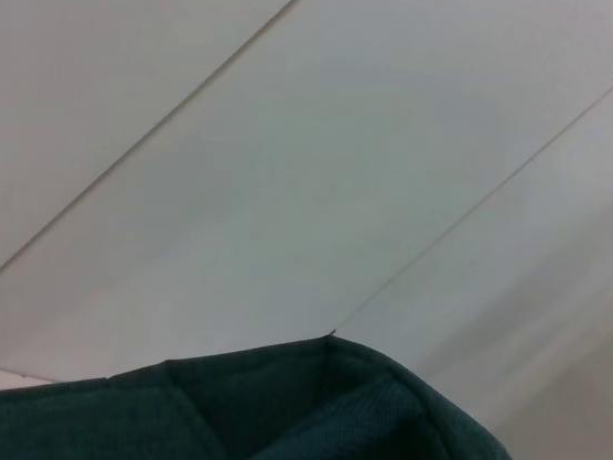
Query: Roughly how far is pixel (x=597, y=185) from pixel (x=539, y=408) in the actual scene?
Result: 102.7 centimeters
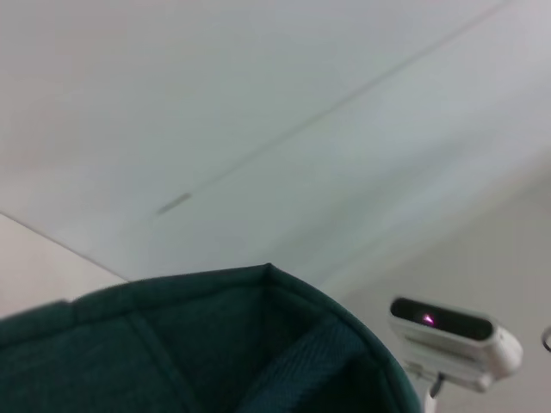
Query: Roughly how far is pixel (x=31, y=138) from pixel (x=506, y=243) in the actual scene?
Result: 160.3 centimeters
